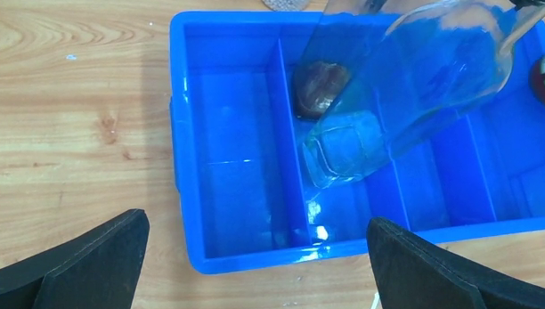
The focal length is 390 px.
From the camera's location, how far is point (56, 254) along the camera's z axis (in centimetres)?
9.6

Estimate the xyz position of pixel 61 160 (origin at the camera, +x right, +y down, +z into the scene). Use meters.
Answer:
(-0.185, 0.005, 0.327)

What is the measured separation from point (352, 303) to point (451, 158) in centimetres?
16.7

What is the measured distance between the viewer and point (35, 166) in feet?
1.054

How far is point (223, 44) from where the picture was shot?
33.3 cm

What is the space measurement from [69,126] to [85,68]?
0.059 meters

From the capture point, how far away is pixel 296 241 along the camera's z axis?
0.322m

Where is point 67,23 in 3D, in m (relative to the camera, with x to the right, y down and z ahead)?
(-0.198, -0.126, 0.368)

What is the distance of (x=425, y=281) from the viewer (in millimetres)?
98

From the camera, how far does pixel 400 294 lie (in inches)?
4.51

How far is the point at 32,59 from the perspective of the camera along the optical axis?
350 mm

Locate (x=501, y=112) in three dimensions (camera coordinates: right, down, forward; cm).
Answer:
(24.0, -4.3, 41.3)

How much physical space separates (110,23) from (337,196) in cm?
27.8

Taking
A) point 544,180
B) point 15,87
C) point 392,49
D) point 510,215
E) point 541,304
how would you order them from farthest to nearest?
point 510,215 → point 544,180 → point 15,87 → point 392,49 → point 541,304

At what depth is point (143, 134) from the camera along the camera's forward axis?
35.0 centimetres

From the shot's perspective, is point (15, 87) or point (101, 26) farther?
point (101, 26)

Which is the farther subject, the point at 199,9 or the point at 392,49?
the point at 199,9

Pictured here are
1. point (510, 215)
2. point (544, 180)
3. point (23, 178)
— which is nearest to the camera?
point (23, 178)

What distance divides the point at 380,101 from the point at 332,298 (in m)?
0.193

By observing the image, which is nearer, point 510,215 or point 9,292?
point 9,292

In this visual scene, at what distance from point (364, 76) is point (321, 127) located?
0.293 feet

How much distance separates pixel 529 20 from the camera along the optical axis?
162mm

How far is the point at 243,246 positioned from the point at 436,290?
257mm
